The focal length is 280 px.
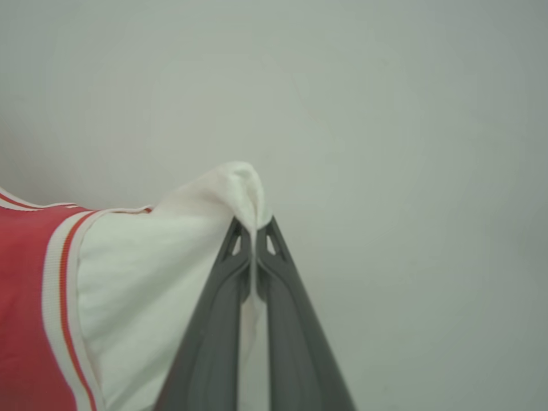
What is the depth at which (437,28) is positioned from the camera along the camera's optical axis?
9.31 inches

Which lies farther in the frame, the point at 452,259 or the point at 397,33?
the point at 452,259

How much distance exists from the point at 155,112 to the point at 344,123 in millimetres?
173

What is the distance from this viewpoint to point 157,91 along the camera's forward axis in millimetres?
245

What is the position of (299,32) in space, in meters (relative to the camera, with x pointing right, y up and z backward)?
(0.021, 0.146, -0.234)

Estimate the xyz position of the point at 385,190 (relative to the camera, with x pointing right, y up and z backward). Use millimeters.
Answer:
(101, 14, -265)

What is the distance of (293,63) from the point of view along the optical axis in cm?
24.1

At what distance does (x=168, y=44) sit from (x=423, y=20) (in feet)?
0.72

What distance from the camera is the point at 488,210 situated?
0.888ft

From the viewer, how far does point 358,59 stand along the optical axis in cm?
24.1

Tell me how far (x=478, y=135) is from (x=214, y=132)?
23.7 cm

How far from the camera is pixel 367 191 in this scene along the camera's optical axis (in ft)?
0.87

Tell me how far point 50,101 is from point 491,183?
0.43 metres

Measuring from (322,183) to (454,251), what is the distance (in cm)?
14.4

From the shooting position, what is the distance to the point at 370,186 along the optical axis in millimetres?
264

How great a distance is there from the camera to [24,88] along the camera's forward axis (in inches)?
10.02

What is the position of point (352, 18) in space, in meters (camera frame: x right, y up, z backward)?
(0.065, 0.155, -0.232)

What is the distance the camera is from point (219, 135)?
251 millimetres

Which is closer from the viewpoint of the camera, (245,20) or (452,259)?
(245,20)

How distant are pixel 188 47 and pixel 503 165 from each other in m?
0.30
